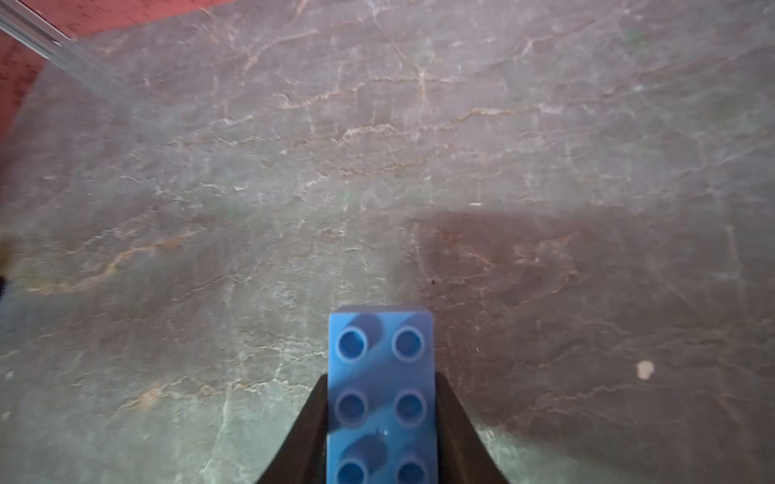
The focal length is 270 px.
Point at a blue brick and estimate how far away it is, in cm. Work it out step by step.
Position in the image: (380, 340)
Edges: (328, 395), (434, 395)
Size in the image = 434 - 328 = 106 px
Actual size: about 3.0 cm
Distance from the camera = focal length * actual size / size in the image = 270 * 3.0 / 106 = 7.6 cm
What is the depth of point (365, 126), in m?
0.190
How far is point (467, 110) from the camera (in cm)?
17.1
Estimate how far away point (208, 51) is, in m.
0.273
